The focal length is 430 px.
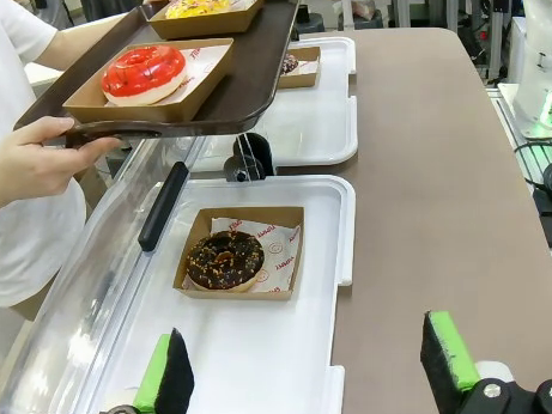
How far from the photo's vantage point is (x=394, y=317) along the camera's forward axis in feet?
1.478

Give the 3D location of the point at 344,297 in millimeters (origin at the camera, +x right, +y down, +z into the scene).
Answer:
(77, 102, 480)

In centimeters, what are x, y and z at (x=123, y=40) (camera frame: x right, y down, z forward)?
(-22.2, -24.5, 57.7)

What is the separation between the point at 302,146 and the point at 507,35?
2.433 m

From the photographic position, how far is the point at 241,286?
0.481 meters

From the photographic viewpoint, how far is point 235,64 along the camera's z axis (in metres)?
0.479

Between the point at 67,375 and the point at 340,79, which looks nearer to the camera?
the point at 67,375

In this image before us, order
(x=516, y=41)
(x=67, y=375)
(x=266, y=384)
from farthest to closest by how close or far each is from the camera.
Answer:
(x=516, y=41)
(x=266, y=384)
(x=67, y=375)

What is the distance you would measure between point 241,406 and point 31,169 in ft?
1.029

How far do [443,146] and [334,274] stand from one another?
0.302 meters

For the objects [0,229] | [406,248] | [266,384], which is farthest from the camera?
[0,229]

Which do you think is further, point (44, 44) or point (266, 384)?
point (44, 44)

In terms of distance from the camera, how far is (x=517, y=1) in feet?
7.006

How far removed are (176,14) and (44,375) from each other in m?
0.471

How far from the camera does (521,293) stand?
0.438 meters

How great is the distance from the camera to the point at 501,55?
2465 millimetres

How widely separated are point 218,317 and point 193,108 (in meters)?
0.234

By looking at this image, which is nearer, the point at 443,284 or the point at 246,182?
the point at 443,284

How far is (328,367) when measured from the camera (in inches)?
15.62

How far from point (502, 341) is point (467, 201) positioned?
213 millimetres

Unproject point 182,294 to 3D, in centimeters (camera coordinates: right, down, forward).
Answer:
(-11.3, 10.7, 51.2)

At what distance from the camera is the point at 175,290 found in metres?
0.518

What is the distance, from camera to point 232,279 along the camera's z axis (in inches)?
19.17
